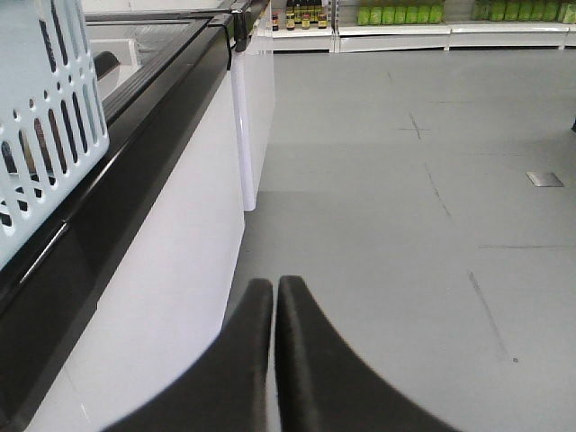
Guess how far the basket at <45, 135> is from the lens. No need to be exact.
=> ~28 cm
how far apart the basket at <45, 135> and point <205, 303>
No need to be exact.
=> ~51 cm
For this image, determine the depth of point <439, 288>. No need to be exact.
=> ~139 cm
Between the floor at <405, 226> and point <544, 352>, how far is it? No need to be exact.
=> ~62 cm
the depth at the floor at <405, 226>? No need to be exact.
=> ~167 cm
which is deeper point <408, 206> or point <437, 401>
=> point <408, 206>
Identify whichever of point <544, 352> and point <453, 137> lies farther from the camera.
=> point <453, 137>
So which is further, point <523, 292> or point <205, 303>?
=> point <523, 292>
